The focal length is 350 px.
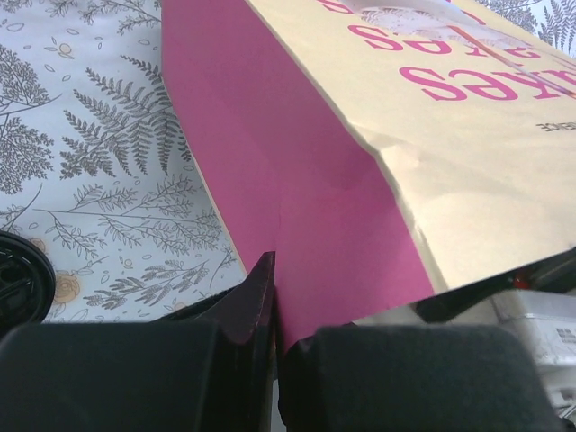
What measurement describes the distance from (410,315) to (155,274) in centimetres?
23.2

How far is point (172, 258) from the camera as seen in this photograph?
13.12 inches

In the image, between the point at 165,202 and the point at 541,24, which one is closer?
the point at 165,202

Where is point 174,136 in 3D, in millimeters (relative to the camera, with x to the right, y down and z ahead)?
(-95, -74, 313)

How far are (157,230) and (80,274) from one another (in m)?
0.074

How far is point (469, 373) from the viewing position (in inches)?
1.22

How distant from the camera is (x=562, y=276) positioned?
0.146m

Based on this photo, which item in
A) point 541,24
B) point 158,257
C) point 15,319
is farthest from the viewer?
point 541,24

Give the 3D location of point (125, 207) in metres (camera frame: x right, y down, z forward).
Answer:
(-0.136, -0.010, 0.307)

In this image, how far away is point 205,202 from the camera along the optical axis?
1.105 ft

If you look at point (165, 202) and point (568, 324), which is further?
point (165, 202)

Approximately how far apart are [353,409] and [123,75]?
31.9 centimetres

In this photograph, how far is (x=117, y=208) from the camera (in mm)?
304

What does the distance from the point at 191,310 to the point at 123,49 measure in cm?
24.0

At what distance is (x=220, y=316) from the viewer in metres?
0.082

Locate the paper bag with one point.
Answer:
[297, 181]

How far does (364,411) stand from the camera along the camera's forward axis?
33 mm

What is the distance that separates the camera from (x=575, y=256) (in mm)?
144
